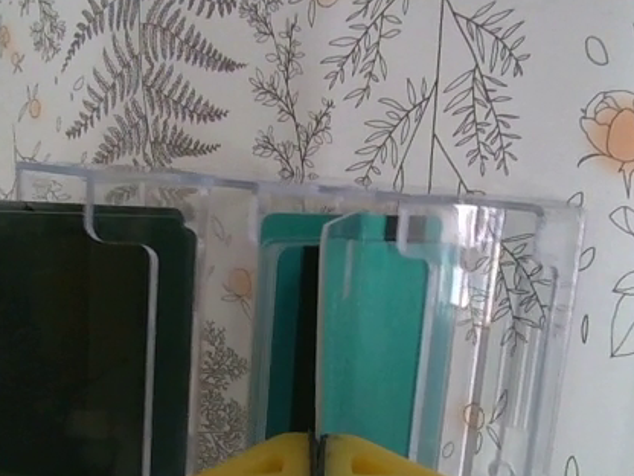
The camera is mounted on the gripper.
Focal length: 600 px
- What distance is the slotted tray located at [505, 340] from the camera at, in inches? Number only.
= 7
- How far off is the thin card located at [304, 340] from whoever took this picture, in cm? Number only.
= 12
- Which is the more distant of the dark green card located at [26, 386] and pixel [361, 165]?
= pixel [361, 165]
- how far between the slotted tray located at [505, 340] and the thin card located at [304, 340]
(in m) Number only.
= 0.08
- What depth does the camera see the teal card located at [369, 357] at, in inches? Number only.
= 5
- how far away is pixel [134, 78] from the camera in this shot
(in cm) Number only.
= 24
